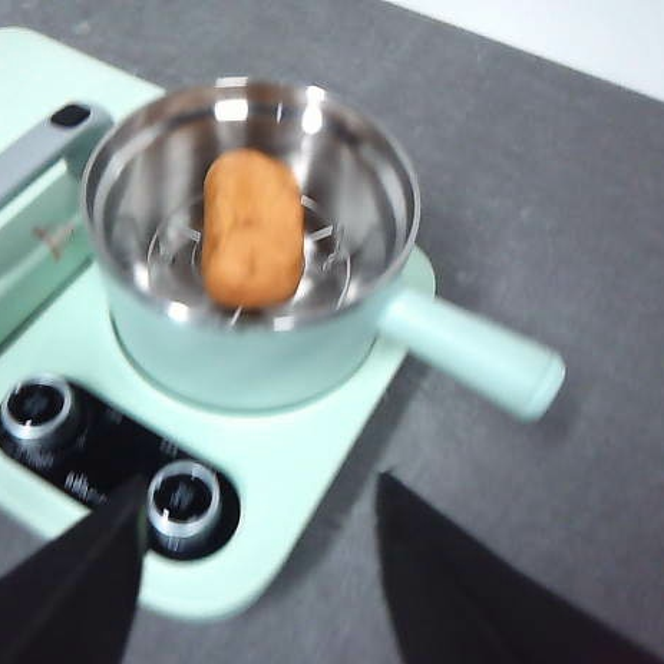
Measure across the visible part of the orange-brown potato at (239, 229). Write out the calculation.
Real size ≈ 4.6 cm
Endpoints: (204, 229), (303, 229)
Size in the image = 303 − 204 = 99 px
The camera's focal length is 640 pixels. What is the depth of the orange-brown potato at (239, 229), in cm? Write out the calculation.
Depth = focal length × real size / size in the image = 640 × 4.6 / 99 = 29.7 cm
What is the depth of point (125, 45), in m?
0.59
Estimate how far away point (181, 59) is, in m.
0.58
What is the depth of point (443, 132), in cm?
54.1
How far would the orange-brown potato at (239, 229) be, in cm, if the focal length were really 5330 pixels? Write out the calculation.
Depth = focal length × real size / size in the image = 5330 × 4.6 / 99 = 247.7 cm
